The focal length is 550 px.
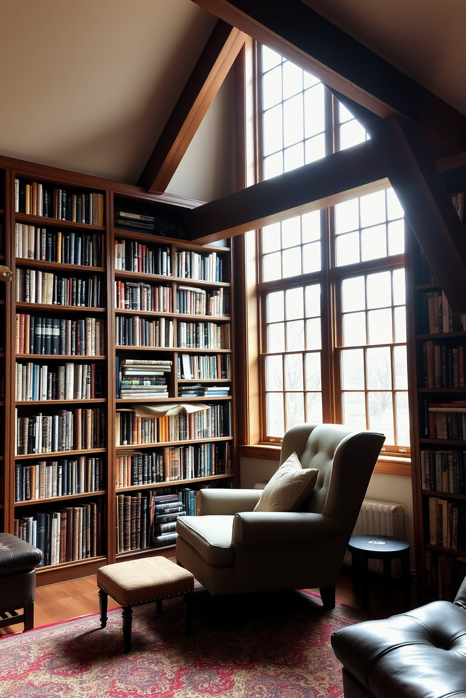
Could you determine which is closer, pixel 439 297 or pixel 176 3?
pixel 439 297

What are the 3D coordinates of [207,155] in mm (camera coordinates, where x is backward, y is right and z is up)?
(-4785, -219, 1684)

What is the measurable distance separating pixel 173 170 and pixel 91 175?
0.62 metres

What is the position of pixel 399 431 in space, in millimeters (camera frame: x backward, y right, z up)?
(-3736, 1133, -561)

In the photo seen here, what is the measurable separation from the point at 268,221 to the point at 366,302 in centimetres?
92

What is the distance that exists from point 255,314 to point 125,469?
172cm

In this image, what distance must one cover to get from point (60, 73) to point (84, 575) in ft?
11.4

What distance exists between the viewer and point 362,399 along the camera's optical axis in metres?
3.97

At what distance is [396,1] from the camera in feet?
7.70

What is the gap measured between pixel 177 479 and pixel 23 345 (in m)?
1.61

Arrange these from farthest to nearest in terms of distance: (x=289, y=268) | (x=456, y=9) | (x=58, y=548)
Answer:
1. (x=289, y=268)
2. (x=58, y=548)
3. (x=456, y=9)

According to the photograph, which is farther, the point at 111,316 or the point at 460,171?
the point at 111,316

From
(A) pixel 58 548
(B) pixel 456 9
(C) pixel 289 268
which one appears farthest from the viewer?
(C) pixel 289 268

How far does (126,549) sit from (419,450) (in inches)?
89.1

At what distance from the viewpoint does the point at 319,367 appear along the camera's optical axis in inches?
168

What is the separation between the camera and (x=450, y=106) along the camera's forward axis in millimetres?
2812

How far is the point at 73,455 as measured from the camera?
3.98 meters

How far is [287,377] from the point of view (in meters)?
4.55

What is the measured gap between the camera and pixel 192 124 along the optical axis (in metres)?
4.09

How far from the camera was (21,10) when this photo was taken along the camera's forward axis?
341cm

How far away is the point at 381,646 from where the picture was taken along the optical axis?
5.83ft

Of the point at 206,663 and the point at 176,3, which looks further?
the point at 176,3

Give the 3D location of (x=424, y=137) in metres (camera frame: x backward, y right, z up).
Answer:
(-2.74, 0.96, 1.06)
